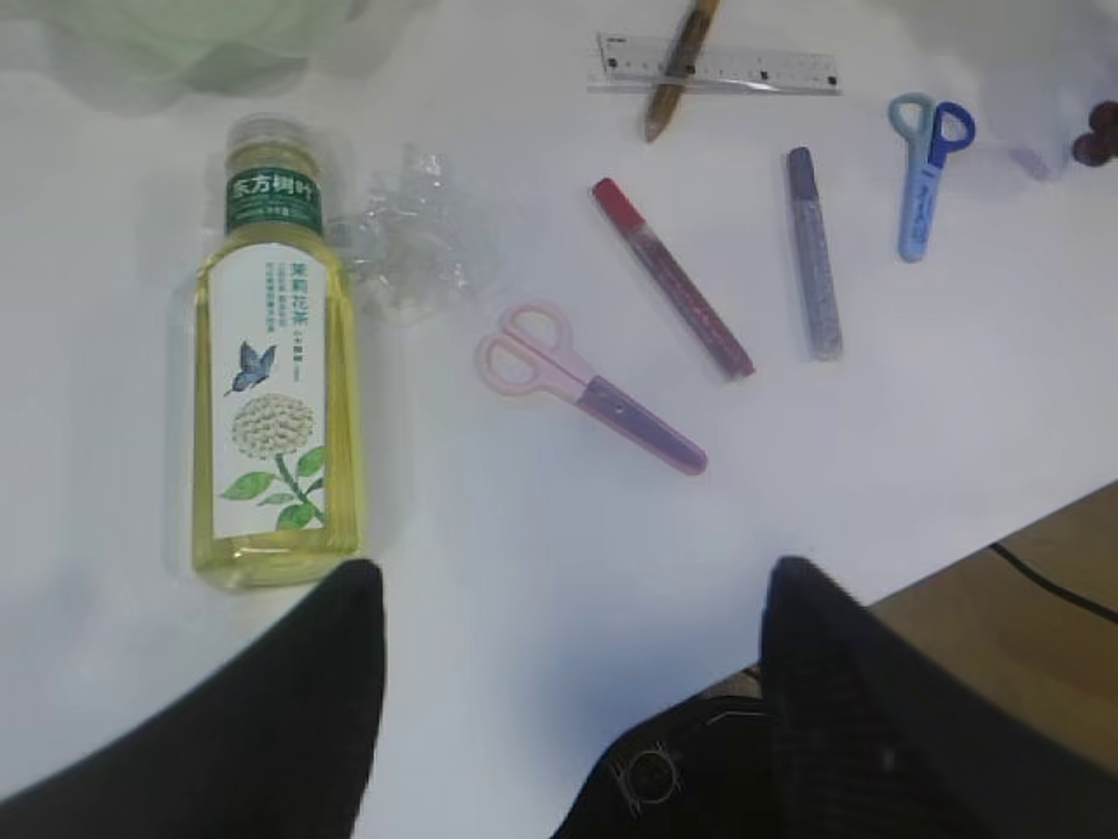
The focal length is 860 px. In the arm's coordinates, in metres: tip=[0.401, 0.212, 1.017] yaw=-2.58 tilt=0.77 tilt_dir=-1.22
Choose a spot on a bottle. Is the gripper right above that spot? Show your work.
Bottle: at (282, 411)
Going straight down, the gripper lands at: (436, 696)
Gap right in the image ≈ -0.068 m
Gap up in the image ≈ 0.096 m
Image right, in the arm's axes = (cos(yaw), sin(yaw)) = (cos(-2.58), sin(-2.58)) = (-0.846, -0.533)
Image up, in the arm's axes = (-sin(yaw), cos(yaw)) = (0.533, -0.846)
Move = gap right * image right + gap up * image up = -0.068 * (-0.846, -0.533) + 0.096 * (0.533, -0.846) = (0.109, -0.045) m
New position = tip + move = (0.401, 0.212) + (0.109, -0.045) = (0.510, 0.167) m
Length of the move = sqrt(0.109^2 + (-0.045)^2) = 0.118 m
Lined up (within 0.02 m)? 0.118 >= 0.02, so no
